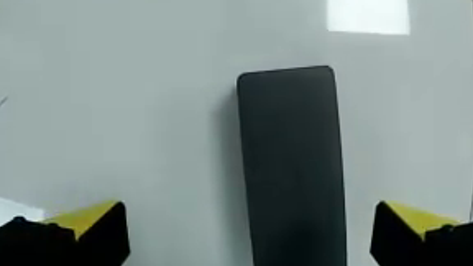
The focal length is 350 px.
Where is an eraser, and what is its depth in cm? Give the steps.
Location: (293, 171)
Edges: (245, 181), (342, 172)
Span in the image = sqrt((342 - 245)^2 + (181 - 172)^2) = 97 px
Real span ≈ 4.5 cm
Distance from the camera = focal length * real span / span in the image = 350 * 4.5 / 97 = 16.2 cm
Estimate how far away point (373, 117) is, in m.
0.195
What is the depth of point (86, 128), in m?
0.198
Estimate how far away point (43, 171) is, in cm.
19.7
